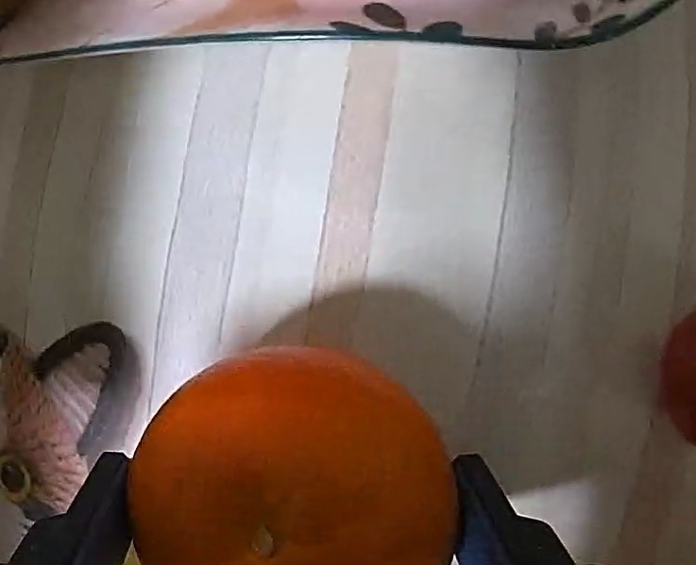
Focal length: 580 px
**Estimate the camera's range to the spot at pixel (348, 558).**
8.4 cm

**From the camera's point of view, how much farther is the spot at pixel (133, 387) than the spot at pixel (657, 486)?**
2.3 cm

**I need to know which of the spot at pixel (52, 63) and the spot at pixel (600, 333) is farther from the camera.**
the spot at pixel (52, 63)

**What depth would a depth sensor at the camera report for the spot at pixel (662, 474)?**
12.1 cm

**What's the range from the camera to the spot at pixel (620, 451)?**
12.3 cm

